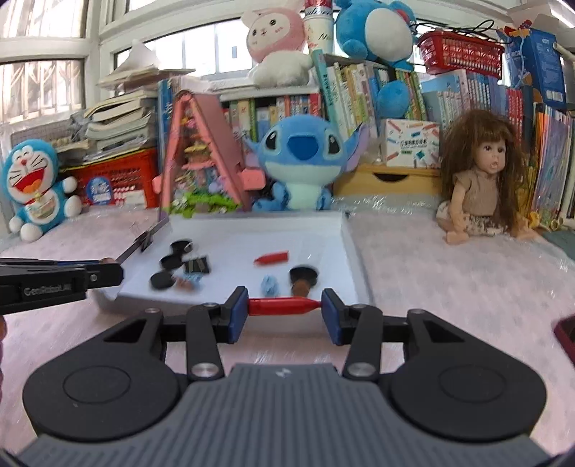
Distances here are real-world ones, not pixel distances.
[INFO] point-to-point distance the point at (277, 266)–the point at (217, 28): 798 millimeters.
[INFO] the point at (341, 387) depth from viewpoint: 50 millimeters.
[INFO] nearest to cam (the point at (217, 28)|the point at (496, 206)): The point at (496, 206).
[INFO] the point at (477, 121) → the point at (320, 146) length: 279 millimeters.
[INFO] viewer distance to the point at (367, 6): 405 millimeters.
[INFO] camera depth of the point at (477, 121): 336 millimeters.
[INFO] the point at (367, 6) ↔ the point at (341, 387) distance: 645 millimeters.
